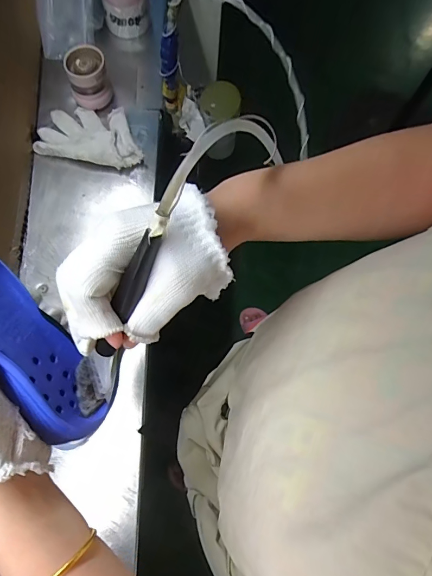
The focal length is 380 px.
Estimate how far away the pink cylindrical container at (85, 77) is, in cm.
64.4
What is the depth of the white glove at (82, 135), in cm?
65.8
